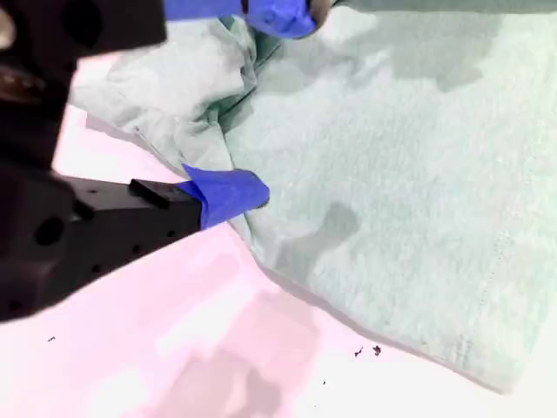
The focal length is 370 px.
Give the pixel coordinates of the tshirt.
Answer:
[392, 174]

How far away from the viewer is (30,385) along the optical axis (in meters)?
0.170

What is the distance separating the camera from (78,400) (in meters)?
0.157

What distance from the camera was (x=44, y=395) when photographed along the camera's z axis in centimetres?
16.4

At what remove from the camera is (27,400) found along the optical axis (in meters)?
0.167
